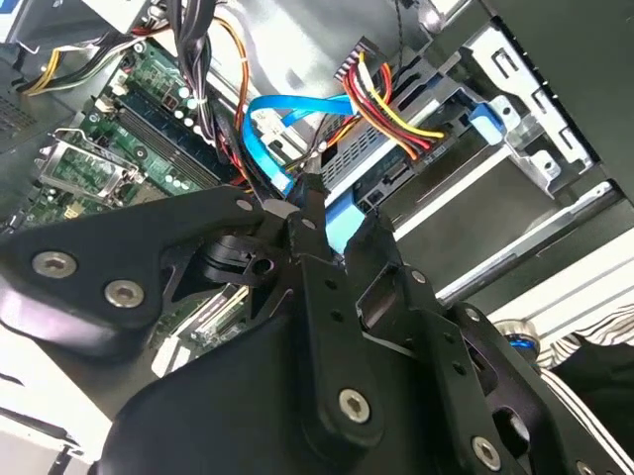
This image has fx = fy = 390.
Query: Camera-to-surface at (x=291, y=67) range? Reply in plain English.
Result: From where the picture was taken, the surface at (x=291, y=67) is about 31.1cm away.
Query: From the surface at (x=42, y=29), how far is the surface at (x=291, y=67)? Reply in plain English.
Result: The distance of the surface at (x=42, y=29) from the surface at (x=291, y=67) is about 17.7cm.
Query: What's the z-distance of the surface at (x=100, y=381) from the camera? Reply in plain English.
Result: The camera sees the surface at (x=100, y=381) at a depth of 6.2cm.
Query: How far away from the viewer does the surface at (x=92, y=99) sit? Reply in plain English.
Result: The estimated depth of the surface at (x=92, y=99) from the camera is 31.7cm.
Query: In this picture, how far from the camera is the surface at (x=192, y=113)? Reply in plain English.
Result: The distance from the camera to the surface at (x=192, y=113) comes out to 31.1cm.
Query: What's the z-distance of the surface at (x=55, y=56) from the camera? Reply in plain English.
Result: The surface at (x=55, y=56) lies at roughly 27.1cm from the camera.
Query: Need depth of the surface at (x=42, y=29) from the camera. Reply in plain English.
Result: Along the camera's viewing axis, the surface at (x=42, y=29) is 17.2cm out.
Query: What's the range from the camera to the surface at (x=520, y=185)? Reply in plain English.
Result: The camera sees the surface at (x=520, y=185) at a depth of 24.2cm.
